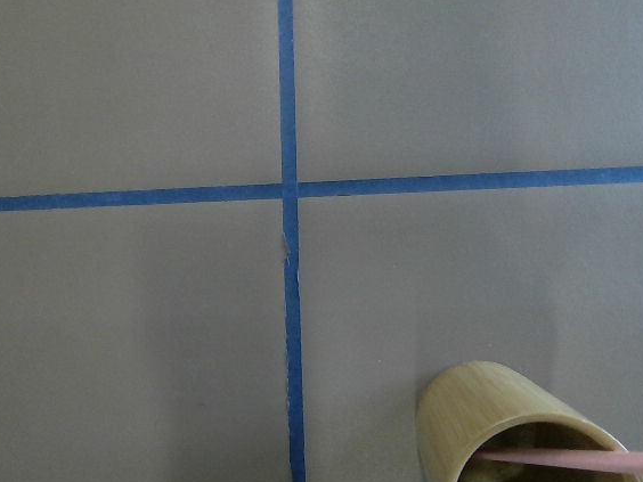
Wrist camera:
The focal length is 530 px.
- lens-to-pixel (228, 305) distance: 35.0 cm
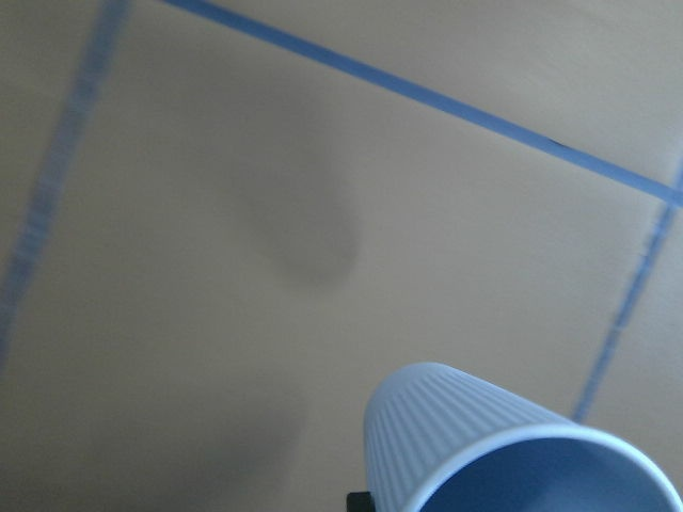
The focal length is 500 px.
- lens-to-pixel (358, 96) distance: 32.0 cm
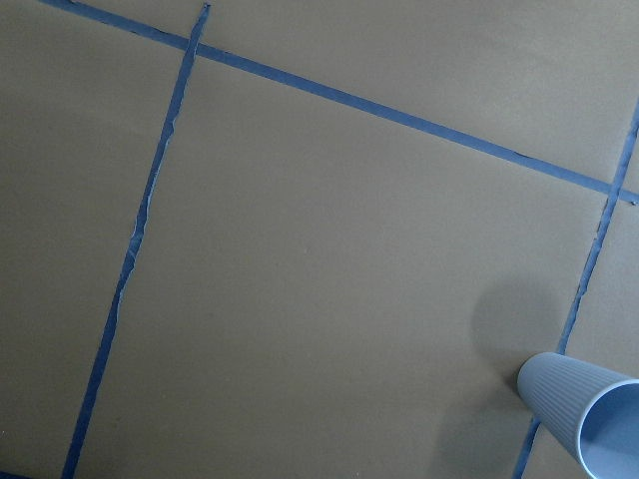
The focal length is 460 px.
- lens-to-pixel (275, 42) distance: 39.2 cm
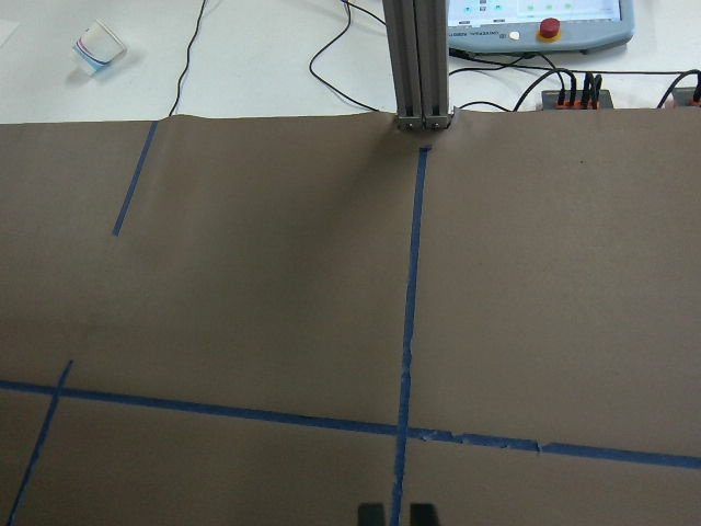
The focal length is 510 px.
- lens-to-pixel (128, 267) distance: 64.7 cm
